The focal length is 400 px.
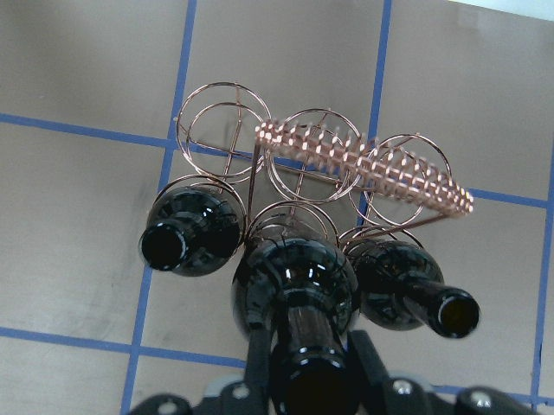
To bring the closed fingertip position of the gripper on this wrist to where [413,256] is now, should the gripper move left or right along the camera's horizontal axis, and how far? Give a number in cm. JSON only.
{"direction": "right", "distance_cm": 9.0}

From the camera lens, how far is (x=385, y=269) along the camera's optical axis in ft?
1.018

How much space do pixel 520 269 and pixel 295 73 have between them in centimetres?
36.2

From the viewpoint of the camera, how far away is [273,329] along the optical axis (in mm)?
169

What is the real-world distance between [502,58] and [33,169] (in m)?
0.580

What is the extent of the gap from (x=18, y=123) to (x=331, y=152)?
17.68 inches

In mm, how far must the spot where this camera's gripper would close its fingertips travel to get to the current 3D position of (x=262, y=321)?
42

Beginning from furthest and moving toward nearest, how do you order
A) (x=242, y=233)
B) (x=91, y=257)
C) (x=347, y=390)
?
(x=91, y=257), (x=242, y=233), (x=347, y=390)

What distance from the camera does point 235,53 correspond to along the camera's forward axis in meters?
0.478

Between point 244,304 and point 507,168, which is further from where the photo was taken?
point 507,168

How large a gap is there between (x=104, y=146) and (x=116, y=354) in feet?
0.779

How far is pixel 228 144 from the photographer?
1.544ft

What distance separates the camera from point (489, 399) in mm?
102

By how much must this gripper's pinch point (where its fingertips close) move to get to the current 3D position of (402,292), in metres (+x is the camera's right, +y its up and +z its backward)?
(0.072, 0.000, -0.115)

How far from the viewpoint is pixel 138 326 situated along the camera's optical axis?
451 millimetres

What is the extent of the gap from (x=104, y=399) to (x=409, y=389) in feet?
1.440

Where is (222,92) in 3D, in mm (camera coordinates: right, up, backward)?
(-70, 134, -474)

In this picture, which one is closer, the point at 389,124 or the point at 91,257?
the point at 91,257

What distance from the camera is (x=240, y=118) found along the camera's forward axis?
470 mm

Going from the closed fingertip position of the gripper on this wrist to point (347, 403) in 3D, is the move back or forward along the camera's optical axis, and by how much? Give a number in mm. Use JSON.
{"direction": "back", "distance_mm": 33}

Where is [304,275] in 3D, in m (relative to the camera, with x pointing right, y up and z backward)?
(0.011, -0.036, -0.204)

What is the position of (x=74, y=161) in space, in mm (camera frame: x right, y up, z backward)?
(-238, 50, -459)

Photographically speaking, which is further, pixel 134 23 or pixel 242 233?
pixel 134 23

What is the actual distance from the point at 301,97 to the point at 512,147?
268 mm

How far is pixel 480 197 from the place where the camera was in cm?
48.6

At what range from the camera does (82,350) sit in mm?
446

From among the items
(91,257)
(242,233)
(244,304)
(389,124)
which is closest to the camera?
(244,304)
